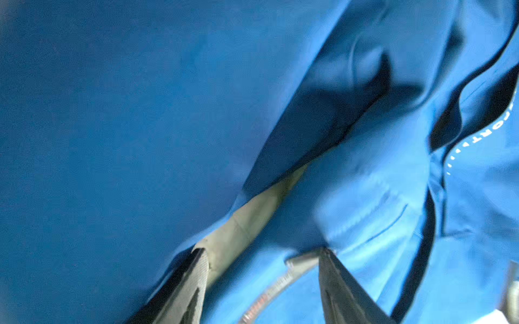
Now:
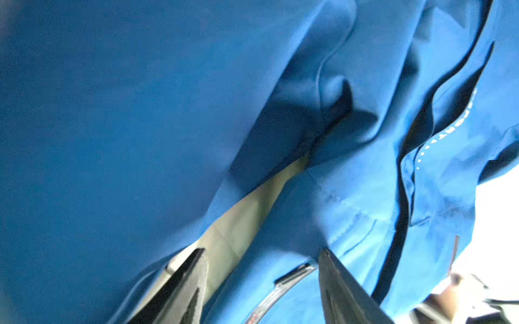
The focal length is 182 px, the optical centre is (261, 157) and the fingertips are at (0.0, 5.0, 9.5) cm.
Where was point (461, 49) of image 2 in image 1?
[495, 42]
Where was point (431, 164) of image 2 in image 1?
[463, 171]
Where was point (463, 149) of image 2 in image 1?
[501, 160]
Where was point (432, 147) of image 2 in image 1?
[464, 152]
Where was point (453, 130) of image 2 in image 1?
[489, 134]
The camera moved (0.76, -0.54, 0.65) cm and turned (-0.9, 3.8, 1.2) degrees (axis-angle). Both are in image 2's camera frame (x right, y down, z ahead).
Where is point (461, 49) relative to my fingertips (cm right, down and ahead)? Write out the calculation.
Same point in image 1: (495, 42)
Lens distortion: small
With the camera's turn undone = (495, 42) rotated by (0.9, -3.8, -1.2) degrees = (465, 43)
Shift in y = 43 - 49 = -6 px, too small to triangulate
Estimated depth ≈ 12.1 cm
Right of the camera ≈ 13.4 cm
Down from the camera ≈ -6.8 cm
Offset = (right, down, depth) - fingertips = (13.4, -6.8, 12.1) - (0.0, 5.0, 9.5) = (13.4, -11.8, 2.6) cm
Between the fingers? no
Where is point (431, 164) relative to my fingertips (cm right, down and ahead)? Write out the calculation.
Same point in image 1: (463, 171)
Lens distortion: small
With the camera's turn undone = (463, 171) rotated by (0.9, -3.8, -1.2) degrees = (438, 163)
Shift in x = 438 - 431 = 7 px, too small to triangulate
Estimated depth ≈ 15.3 cm
Right of the camera = (x - centre x) · depth / focal length = (431 - 261) · 15.3 / 182 = 14.3 cm
Down from the camera = (y - centre y) · depth / focal length = (164 - 157) · 15.3 / 182 = 0.6 cm
Offset = (right, down, depth) - fingertips = (14.3, 0.6, 15.3) - (0.0, 5.0, 9.5) = (14.3, -4.4, 5.8) cm
Between the fingers? no
